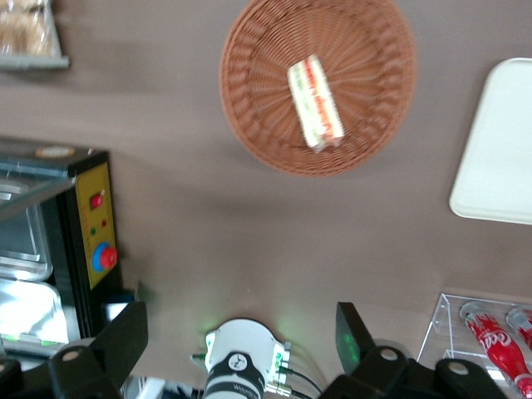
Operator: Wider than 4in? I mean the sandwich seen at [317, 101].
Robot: no
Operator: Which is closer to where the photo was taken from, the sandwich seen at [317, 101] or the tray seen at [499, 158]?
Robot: the sandwich
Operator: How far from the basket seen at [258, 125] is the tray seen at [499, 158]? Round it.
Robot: around 0.41m
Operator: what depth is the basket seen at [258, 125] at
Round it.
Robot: around 0.56m
